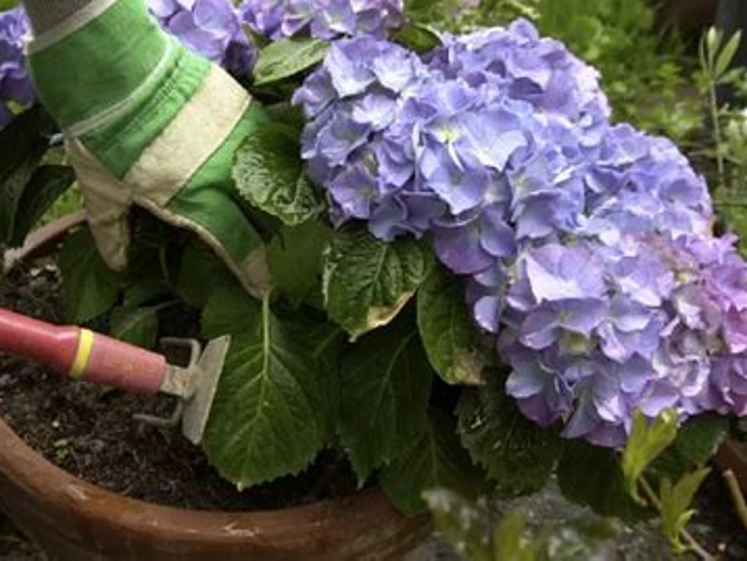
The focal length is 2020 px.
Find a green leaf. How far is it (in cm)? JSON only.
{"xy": [270, 405], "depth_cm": 167.8}
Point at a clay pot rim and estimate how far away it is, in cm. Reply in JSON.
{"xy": [103, 497], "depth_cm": 169.8}
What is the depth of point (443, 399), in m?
1.786
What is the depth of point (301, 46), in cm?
177.2
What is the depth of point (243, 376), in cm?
169.2
